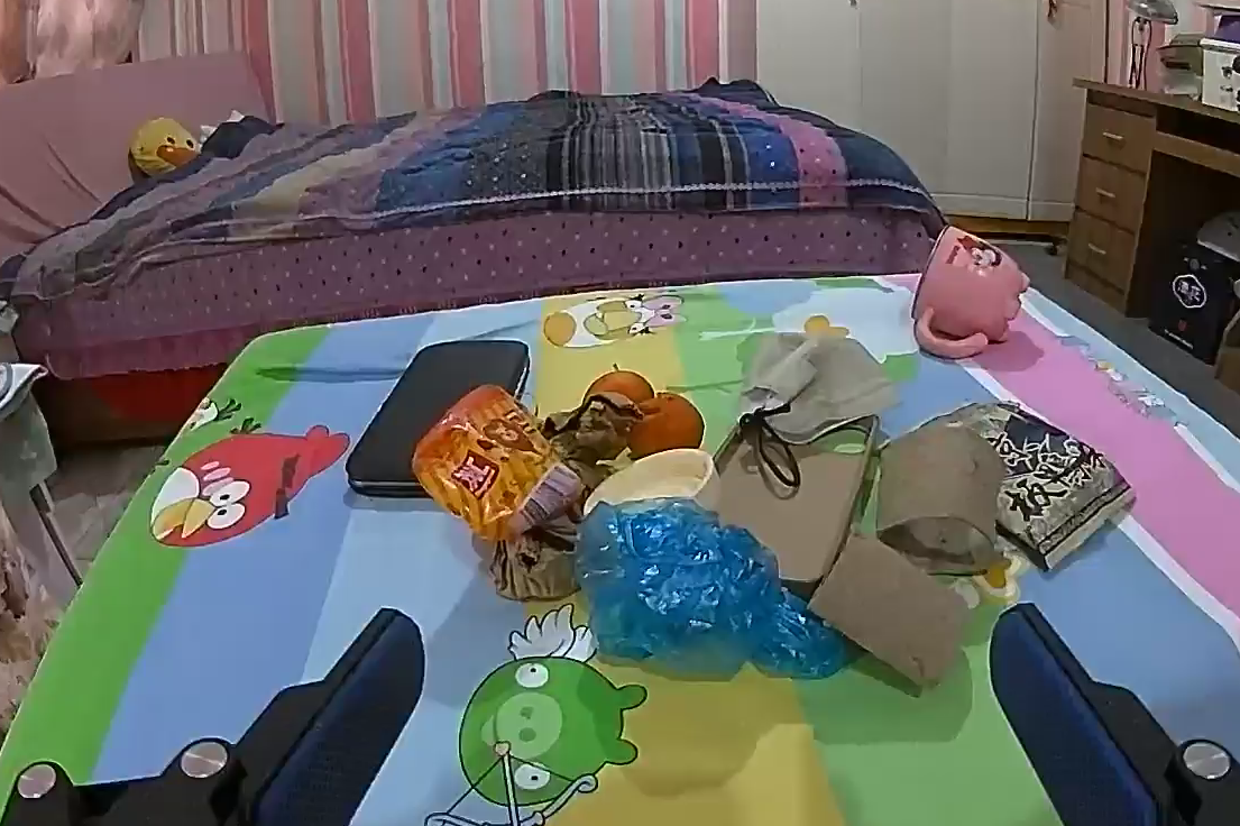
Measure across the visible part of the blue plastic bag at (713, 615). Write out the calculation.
True size ≈ 5.4 cm
Opposite edges: (711, 675), (717, 520)
Apparent size = √((717 - 711)² + (675 - 520)²) = 155 px
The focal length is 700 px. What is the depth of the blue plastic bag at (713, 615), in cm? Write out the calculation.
Depth = focal length × true size / apparent size = 700 × 5.4 / 155 = 24.4 cm
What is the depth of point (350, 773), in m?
0.078
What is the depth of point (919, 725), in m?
0.218
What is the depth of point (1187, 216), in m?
1.745
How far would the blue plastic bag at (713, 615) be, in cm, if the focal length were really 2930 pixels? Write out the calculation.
Depth = focal length × true size / apparent size = 2930 × 5.4 / 155 = 102.1 cm
